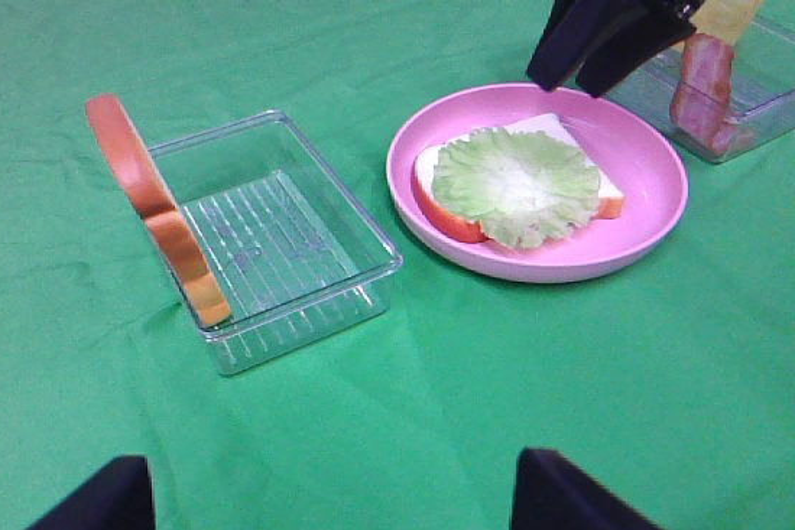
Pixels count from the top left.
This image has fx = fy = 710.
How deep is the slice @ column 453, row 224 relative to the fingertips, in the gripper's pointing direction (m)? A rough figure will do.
About 0.38 metres

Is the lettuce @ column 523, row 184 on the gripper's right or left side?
Right

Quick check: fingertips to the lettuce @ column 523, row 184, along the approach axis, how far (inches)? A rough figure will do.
About 16 inches

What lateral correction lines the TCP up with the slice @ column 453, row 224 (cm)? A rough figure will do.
Right by 9 centimetres

